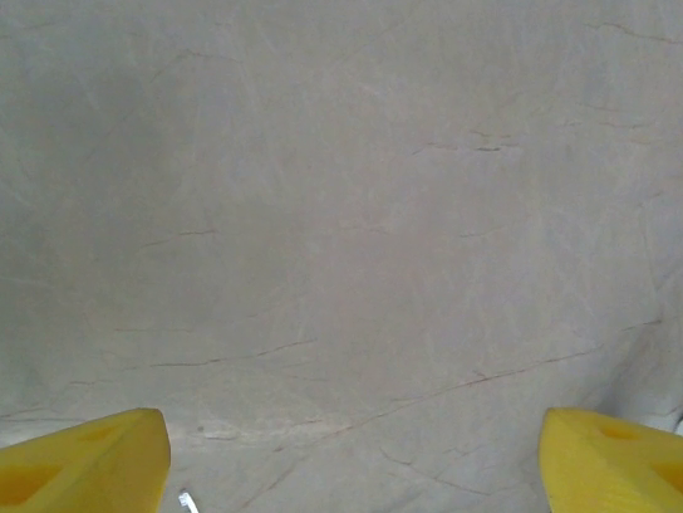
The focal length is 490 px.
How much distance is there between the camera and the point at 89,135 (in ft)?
0.35

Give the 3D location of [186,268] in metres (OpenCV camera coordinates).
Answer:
(-0.038, 0.003, 0.122)

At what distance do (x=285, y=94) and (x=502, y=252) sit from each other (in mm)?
89

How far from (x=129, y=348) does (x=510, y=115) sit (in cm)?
12.8

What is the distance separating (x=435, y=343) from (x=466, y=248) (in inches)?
1.29

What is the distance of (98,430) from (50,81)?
71 millimetres

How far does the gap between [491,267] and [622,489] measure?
0.10 meters

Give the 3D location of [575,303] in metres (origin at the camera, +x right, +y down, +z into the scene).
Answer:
(0.089, 0.018, 0.186)

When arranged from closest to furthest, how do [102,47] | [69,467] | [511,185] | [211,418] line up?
1. [69,467]
2. [102,47]
3. [211,418]
4. [511,185]

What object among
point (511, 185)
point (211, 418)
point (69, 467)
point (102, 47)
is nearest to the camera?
point (69, 467)

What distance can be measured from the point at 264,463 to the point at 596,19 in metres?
0.17

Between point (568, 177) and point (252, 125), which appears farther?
point (568, 177)

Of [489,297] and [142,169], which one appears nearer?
[142,169]

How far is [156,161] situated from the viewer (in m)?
0.11

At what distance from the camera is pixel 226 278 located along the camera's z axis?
127 mm

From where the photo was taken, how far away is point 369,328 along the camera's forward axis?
14.9 cm

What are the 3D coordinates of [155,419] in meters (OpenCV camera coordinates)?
(-0.034, 0.029, 0.089)

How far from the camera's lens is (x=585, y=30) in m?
0.16

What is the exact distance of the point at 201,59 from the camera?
0.369 feet

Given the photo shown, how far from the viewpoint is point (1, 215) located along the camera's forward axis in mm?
104

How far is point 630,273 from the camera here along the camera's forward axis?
19.6 centimetres

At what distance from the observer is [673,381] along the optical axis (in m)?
0.23
